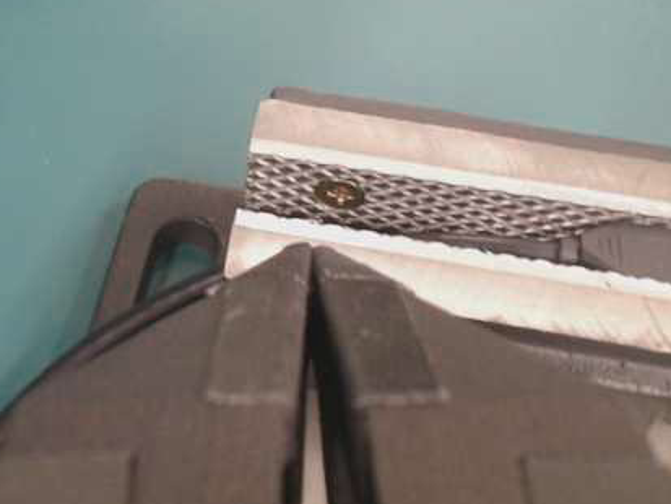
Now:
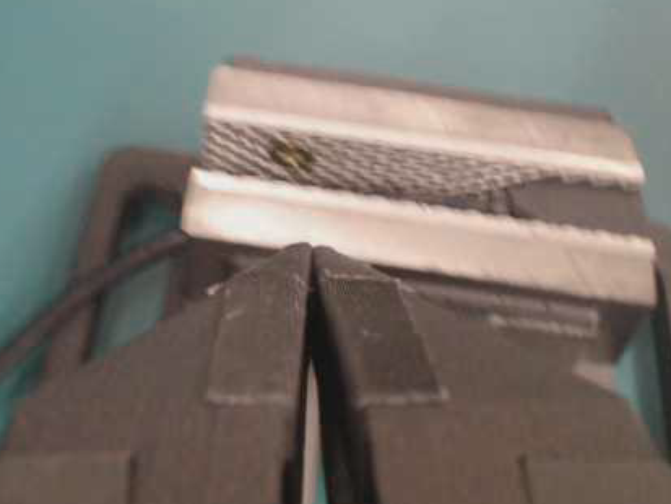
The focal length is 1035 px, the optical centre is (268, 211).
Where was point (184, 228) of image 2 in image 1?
[222, 270]
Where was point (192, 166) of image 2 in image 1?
[233, 205]
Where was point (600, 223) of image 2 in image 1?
out of view
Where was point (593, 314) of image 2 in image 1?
out of view
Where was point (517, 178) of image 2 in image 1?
[586, 218]
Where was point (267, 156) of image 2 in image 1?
[315, 196]
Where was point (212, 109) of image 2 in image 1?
[256, 145]
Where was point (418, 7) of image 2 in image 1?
[467, 39]
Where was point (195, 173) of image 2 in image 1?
[237, 212]
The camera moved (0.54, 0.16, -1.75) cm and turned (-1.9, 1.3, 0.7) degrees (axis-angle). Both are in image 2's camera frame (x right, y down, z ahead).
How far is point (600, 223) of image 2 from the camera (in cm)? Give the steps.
Match in image 1: out of view, so can't triangulate
Depth by eye ≈ 23.3 cm
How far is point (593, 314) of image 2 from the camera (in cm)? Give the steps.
Match in image 1: out of view, so can't triangulate
Depth by eye ≈ 22.2 cm
